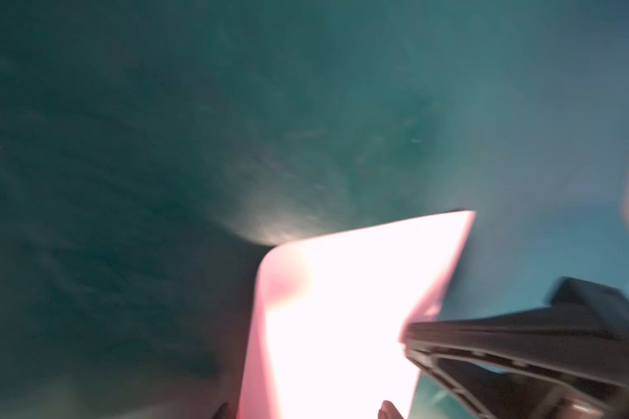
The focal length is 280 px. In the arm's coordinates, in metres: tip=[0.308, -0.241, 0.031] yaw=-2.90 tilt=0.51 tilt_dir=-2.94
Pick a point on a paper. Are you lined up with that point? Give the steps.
Paper: pixel (336, 325)
Going straight down, the gripper lands at: (276, 364)
Error right in the image ~ 0.028 m
Error up in the image ~ 0.006 m
Image right, in the arm's axes = (cos(yaw), sin(yaw)) = (cos(-2.90), sin(-2.90)) = (-0.971, -0.239)
Image up, in the arm's axes = (-sin(yaw), cos(yaw)) = (0.239, -0.971)
Move = error right * image right + error up * image up = 0.028 * (-0.971, -0.239) + 0.006 * (0.239, -0.971) = (-0.026, -0.013) m
Goal = tip + move = (0.308, -0.241) + (-0.026, -0.013) = (0.282, -0.254) m
Length of the move = sqrt((-0.026)**2 + (-0.013)**2) = 0.029 m
Lined up (within 0.02 m)? 0.029 >= 0.02, so no
